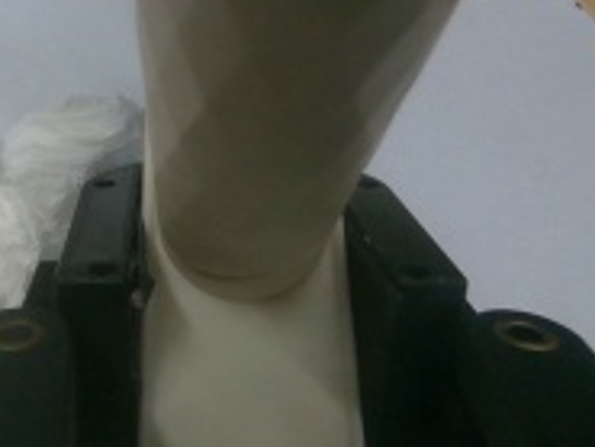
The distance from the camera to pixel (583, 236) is 228 mm.
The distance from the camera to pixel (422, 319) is 80 mm.
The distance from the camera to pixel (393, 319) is 80 mm.
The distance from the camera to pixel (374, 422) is 83 mm.
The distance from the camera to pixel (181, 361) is 81 mm.
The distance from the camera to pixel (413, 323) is 80 mm.
